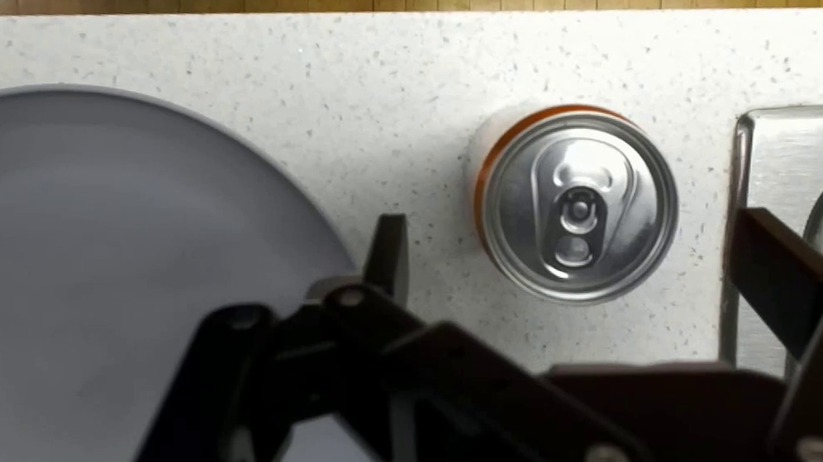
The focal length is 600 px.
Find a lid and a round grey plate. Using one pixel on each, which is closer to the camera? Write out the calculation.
Lid: at (581, 203), depth ≈ 16.3 cm
Round grey plate: at (115, 221), depth ≈ 26.3 cm
Comparison: 16.3 < 26.3
Answer: lid
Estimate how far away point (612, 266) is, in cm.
16.5
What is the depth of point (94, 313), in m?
0.267
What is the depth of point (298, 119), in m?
0.263
